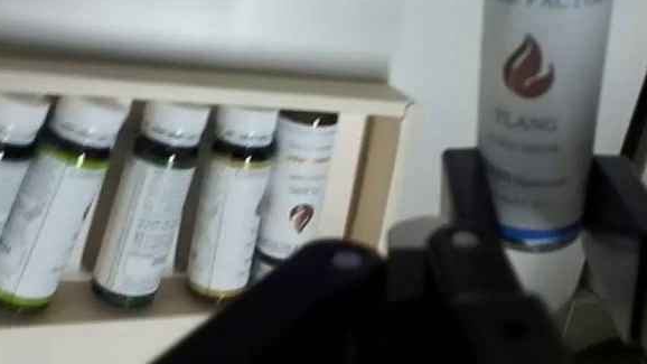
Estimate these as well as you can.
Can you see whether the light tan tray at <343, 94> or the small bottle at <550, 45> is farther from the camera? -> The light tan tray.
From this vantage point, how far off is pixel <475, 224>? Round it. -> Roughly 14 centimeters.
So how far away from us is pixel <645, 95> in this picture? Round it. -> Roughly 40 centimeters.
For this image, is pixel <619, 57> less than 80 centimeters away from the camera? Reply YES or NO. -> YES.
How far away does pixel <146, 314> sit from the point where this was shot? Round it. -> Roughly 32 centimeters.
